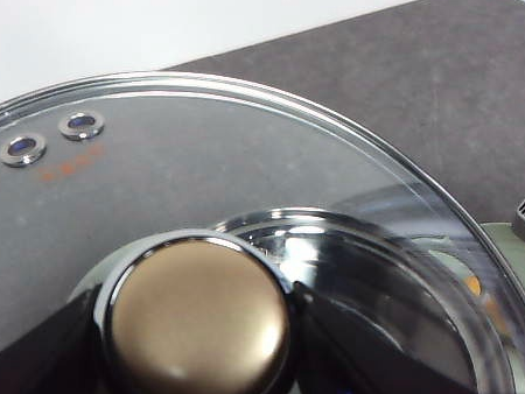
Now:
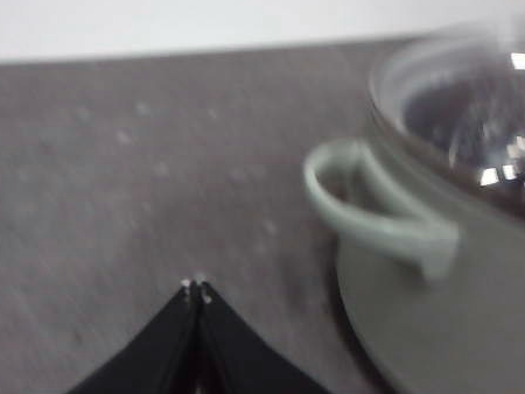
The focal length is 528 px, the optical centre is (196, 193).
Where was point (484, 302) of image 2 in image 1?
out of view
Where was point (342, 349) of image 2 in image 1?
out of view
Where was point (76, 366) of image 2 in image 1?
out of view
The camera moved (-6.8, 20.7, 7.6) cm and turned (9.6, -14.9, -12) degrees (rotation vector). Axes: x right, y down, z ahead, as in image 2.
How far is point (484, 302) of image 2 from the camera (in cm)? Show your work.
Match in image 1: out of view, so can't triangulate
Estimated depth: about 19.1 cm
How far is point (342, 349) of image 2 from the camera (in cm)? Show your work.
Match in image 1: out of view, so can't triangulate
Estimated depth: about 30.3 cm
